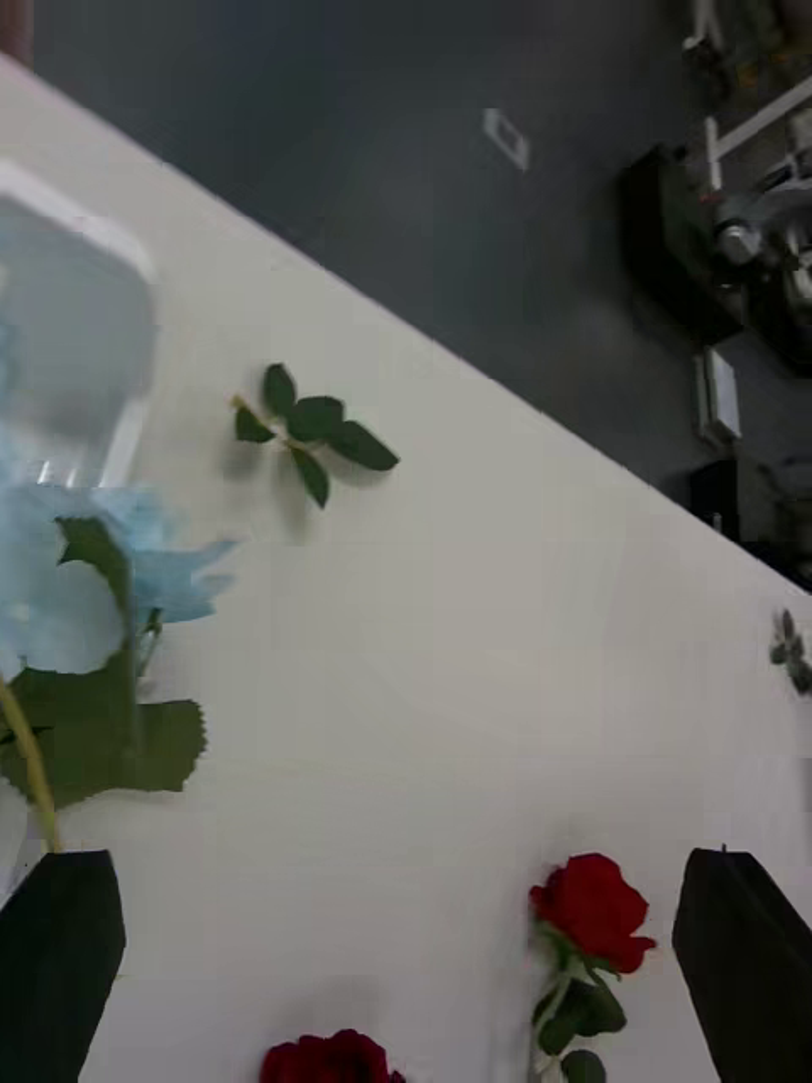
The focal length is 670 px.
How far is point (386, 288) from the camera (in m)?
1.707
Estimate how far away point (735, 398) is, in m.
2.919
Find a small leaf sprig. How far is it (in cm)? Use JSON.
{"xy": [303, 430], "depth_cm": 46.3}
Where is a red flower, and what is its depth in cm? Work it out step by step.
Position in the image: (345, 1055)
Edges: (266, 1056), (384, 1056)
Size in pixels = 384 - 266 = 118 px
Real size: about 6.3 cm
Distance from the camera = focal length * real size / size in pixels = 670 * 6.3 / 118 = 35.8 cm
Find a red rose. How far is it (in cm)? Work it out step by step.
Position in the image: (591, 901)
Edges: (573, 943), (623, 879)
Size in pixels = sqrt((623 - 573)^2 + (943 - 879)^2) = 81 px
Real size: about 5.8 cm
Distance from the camera = focal length * real size / size in pixels = 670 * 5.8 / 81 = 48.0 cm
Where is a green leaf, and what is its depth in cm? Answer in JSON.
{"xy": [354, 442], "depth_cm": 49.0}
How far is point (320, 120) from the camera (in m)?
1.689
